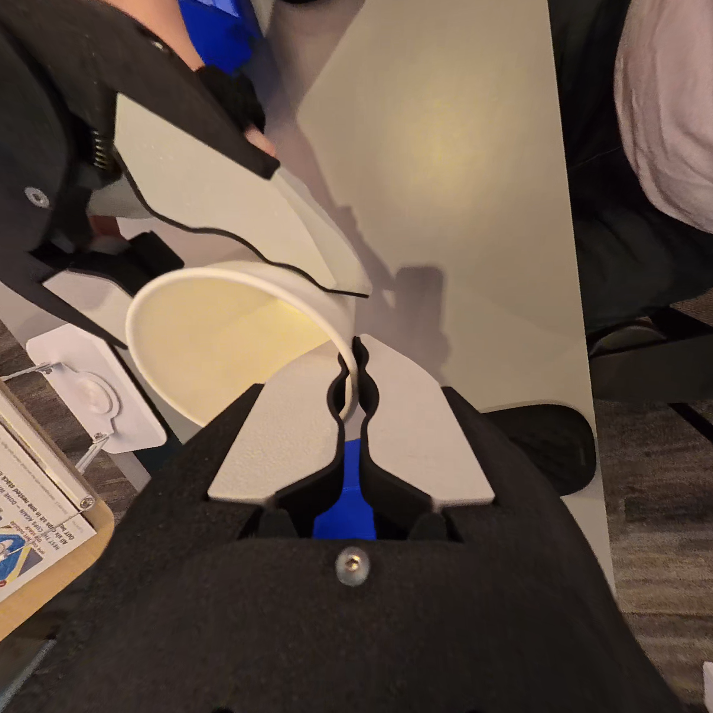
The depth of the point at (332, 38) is 24.6 cm.
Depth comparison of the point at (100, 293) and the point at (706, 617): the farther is the point at (706, 617).
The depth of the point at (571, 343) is 30.3 cm.
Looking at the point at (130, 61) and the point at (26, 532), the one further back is the point at (26, 532).
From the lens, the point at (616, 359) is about 39.9 cm away.
